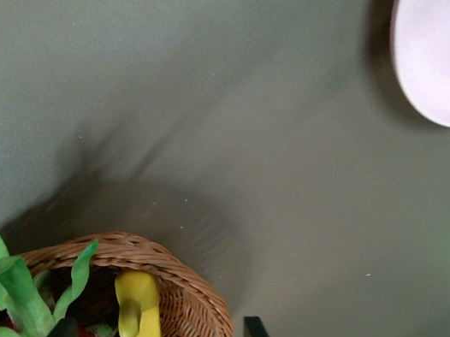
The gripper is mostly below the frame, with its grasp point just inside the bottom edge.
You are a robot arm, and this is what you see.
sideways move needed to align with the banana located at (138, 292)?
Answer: Left by 0.9 in.
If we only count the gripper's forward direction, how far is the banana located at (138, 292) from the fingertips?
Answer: 3.5 in.
